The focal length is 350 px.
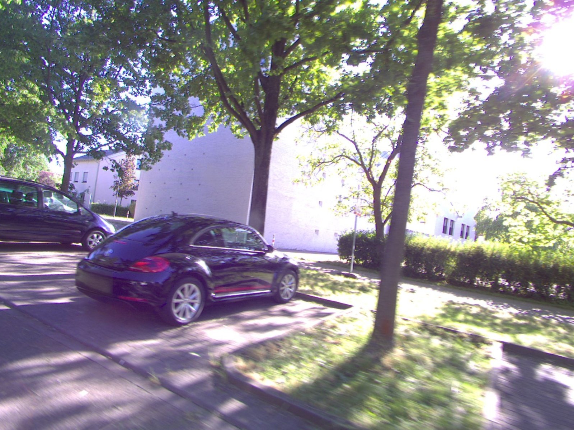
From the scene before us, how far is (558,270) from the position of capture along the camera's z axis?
43.3 feet

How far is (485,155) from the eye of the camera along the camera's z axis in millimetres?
5978

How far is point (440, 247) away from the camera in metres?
15.8

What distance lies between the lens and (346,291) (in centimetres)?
885

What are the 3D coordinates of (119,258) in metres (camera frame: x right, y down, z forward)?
(-2.16, 0.55, 4.61)

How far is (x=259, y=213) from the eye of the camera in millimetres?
10974

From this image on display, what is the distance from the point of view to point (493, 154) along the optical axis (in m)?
6.06

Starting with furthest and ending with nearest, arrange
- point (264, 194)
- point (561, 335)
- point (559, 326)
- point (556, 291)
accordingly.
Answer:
point (556, 291) > point (264, 194) > point (559, 326) > point (561, 335)

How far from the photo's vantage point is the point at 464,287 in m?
14.8

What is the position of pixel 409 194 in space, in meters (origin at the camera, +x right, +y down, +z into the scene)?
(1.51, -0.25, 4.31)

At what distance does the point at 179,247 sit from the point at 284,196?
20.2m

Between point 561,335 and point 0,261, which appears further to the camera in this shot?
point 0,261

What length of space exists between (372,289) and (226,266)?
6087 millimetres

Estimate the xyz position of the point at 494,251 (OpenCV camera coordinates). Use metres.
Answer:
(8.60, 1.46, 14.44)

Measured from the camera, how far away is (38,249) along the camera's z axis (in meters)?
9.71

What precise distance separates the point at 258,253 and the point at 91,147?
1946 cm

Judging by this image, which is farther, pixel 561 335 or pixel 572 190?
pixel 572 190

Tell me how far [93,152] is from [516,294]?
2027cm

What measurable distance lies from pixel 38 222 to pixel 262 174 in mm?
6043

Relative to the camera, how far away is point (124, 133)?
17.9 metres

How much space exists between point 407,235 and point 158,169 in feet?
99.0

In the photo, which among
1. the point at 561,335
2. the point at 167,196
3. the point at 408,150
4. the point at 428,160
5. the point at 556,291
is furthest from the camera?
the point at 167,196

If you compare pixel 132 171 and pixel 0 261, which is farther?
pixel 132 171
